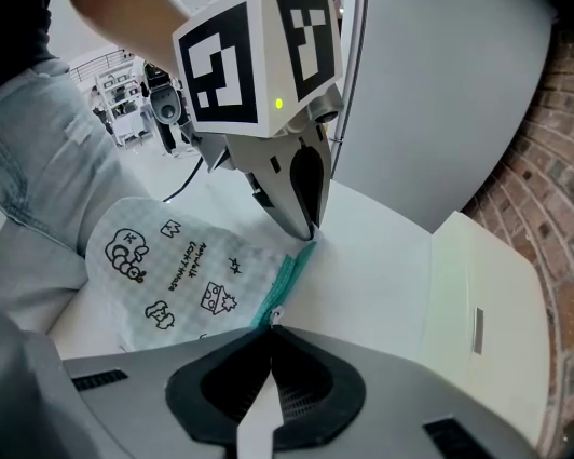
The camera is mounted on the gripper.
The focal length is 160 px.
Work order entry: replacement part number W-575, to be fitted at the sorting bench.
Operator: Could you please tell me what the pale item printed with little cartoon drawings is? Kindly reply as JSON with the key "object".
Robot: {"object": "zippered fabric pouch"}
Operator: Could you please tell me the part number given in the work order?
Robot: Part number W-575
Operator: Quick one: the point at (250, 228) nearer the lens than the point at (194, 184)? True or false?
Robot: true
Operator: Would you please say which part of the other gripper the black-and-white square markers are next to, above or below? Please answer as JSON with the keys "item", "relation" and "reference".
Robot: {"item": "black-and-white square markers", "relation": "above", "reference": "gripper jaws"}
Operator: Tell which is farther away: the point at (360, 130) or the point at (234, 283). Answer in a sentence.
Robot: Comparing the point at (234, 283) and the point at (360, 130), the more distant object is the point at (360, 130).
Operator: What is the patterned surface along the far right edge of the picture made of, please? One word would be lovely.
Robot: Brick
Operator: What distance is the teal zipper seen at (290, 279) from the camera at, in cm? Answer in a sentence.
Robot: Measured from the camera, the teal zipper seen at (290, 279) is 14.6 centimeters away.
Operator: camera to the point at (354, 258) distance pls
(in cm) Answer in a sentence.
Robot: From the viewpoint of this photo, the point at (354, 258) is 17.8 centimeters away.
